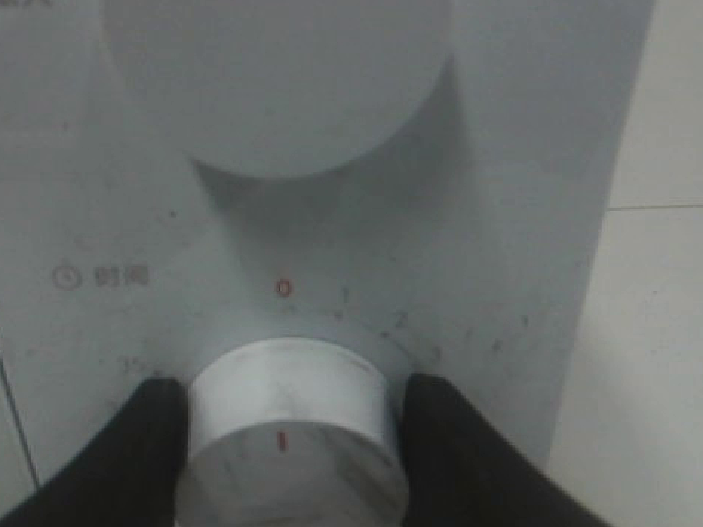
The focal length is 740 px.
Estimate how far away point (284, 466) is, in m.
0.109
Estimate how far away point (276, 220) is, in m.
0.106
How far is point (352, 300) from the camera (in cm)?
11.4
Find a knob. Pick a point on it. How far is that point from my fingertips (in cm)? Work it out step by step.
Where the fingertips would meet: at (290, 431), depth ~ 12.0 cm
Knob: at (278, 37), depth ~ 7.6 cm
Forward = object depth - fingertip depth = 7.6 - 12.0 = -4.4 cm
Right of the fingertips ~ -0.1 cm
Down from the fingertips ~ -5.2 cm
Total distance = sqrt(forward**2 + right**2 + down**2) = sqrt((-4.4)**2 + (-0.1)**2 + (-5.2)**2) = 6.8 cm
